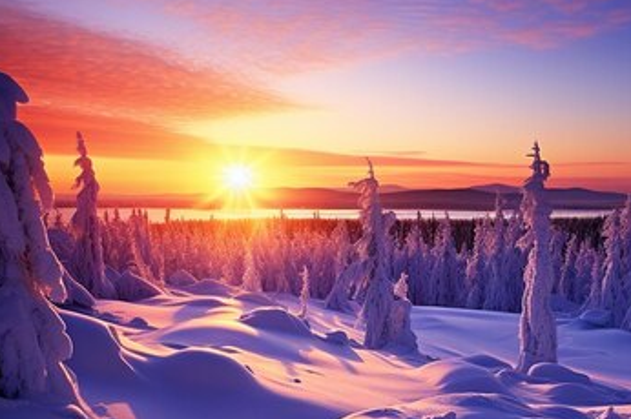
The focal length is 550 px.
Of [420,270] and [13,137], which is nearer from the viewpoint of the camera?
[13,137]

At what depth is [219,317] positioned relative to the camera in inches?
1059

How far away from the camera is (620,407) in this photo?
14.4m

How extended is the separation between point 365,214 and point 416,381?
1114cm

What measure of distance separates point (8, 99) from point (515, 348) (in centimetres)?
3302

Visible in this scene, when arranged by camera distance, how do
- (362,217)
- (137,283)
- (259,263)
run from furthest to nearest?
(259,263) → (137,283) → (362,217)

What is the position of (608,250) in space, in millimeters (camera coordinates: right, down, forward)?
(30063, 4081, 51942)

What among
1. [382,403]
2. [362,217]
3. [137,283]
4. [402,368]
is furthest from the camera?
[137,283]

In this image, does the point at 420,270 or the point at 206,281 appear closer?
the point at 206,281

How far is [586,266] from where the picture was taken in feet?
217

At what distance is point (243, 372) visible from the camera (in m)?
14.7

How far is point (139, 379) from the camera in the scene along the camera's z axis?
1383cm

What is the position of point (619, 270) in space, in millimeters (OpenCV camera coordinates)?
(31789, 6252, 52527)

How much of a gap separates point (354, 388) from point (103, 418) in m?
8.33

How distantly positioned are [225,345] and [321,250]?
57985 mm

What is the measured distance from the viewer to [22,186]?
10.8 metres

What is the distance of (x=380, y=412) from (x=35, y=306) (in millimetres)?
6460

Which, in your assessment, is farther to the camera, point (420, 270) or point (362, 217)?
point (420, 270)

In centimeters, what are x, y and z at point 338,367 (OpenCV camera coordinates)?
(94, 627, 2124)

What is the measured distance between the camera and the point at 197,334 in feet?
73.6

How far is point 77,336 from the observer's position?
14.3 meters

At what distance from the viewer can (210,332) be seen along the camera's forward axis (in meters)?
22.8

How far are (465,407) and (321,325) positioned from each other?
3245cm
